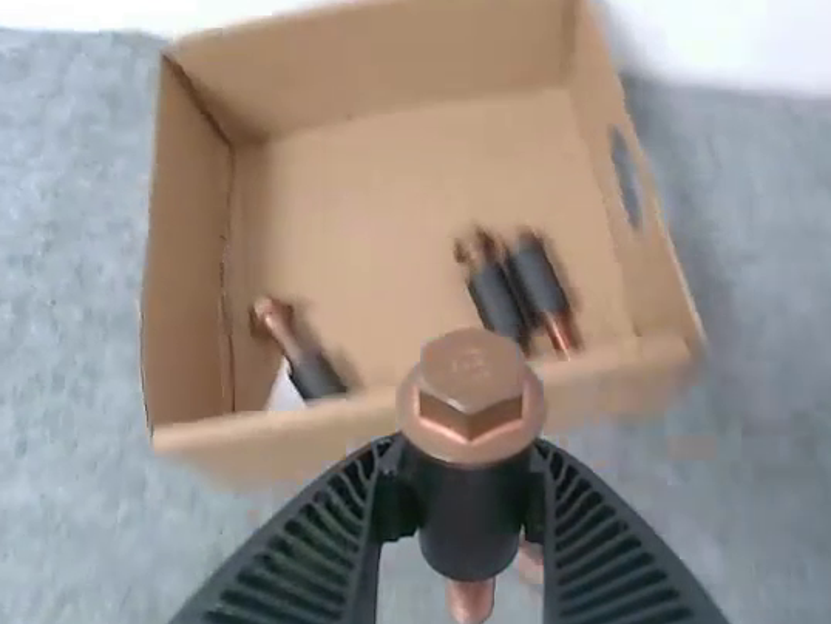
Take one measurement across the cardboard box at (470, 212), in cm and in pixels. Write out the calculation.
True size: about 20.0 cm
Opposite edges: (145, 275), (649, 178)
Size in pixels = sqrt((649 - 145)^2 + (275 - 178)^2) = 513 px
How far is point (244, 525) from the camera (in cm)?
29.0
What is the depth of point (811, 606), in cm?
26.5
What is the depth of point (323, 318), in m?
0.327
